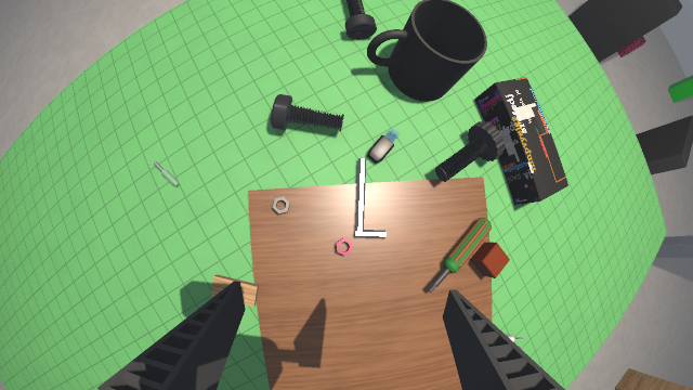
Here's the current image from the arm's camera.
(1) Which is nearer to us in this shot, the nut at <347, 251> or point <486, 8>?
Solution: the nut at <347, 251>
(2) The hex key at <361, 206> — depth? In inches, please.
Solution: about 12.3 inches
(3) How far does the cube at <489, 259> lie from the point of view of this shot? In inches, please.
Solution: about 11.8 inches
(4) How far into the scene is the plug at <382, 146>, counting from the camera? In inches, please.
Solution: about 12.6 inches
